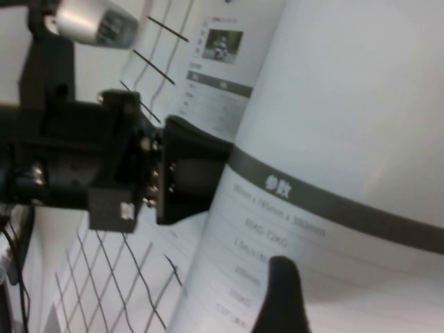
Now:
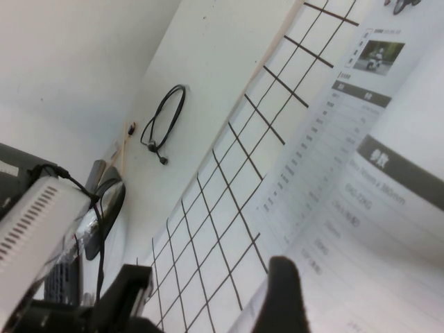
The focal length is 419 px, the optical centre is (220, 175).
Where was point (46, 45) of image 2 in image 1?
out of view
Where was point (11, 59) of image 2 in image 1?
out of view
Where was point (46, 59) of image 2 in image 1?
out of view
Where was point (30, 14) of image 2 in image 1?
out of view
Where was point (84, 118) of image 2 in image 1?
out of view
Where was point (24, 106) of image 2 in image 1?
out of view
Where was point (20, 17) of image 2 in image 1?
out of view
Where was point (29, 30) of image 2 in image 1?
out of view
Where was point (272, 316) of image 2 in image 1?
on the gripper
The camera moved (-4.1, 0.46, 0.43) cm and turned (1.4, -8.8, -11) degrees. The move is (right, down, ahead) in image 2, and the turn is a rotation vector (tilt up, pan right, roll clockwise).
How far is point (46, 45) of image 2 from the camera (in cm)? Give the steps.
In image 1: out of view, so can't triangulate
Depth by eye ≈ 83.6 cm
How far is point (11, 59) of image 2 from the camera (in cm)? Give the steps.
In image 1: out of view, so can't triangulate
Depth by eye ≈ 82.8 cm
